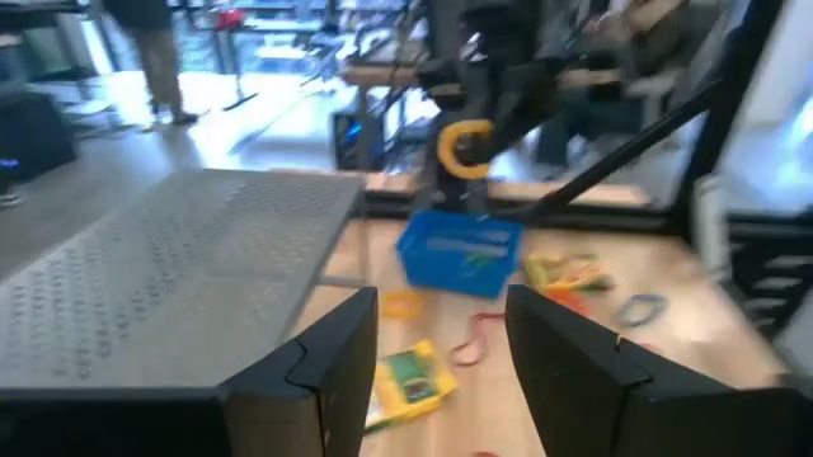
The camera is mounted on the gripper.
Lateral offset direction of the blue basket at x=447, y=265 relative to the TCP: left or right?
Answer:
right
Still short of the blue basket after the jaws advance 40 inches straight ahead? Answer yes or no.
Answer:
no
